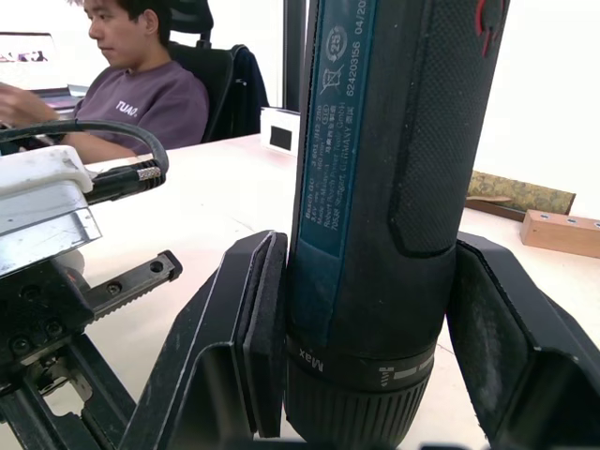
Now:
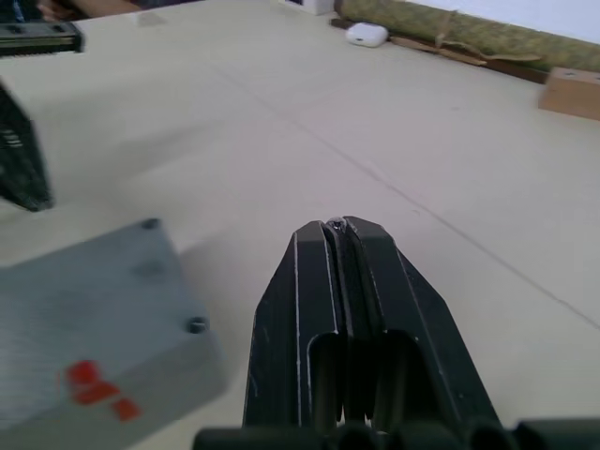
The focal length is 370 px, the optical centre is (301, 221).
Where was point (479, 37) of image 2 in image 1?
hidden
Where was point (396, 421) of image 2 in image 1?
on the gripper
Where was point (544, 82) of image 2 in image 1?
[522, 220]
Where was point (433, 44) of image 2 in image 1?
hidden
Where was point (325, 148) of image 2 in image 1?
hidden
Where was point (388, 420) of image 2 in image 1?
on the gripper
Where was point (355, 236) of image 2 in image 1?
on the gripper
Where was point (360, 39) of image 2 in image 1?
hidden
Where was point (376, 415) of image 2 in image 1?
on the gripper
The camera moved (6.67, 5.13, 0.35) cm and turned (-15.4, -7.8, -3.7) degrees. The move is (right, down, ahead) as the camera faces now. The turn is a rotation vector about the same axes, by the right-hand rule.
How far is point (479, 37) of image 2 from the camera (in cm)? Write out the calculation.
In image 1: hidden, so can't triangulate
Estimated depth ≈ 42.0 cm
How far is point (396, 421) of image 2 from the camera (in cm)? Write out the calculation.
In image 1: it moves with the camera, so can't triangulate
Estimated depth ≈ 6.0 cm
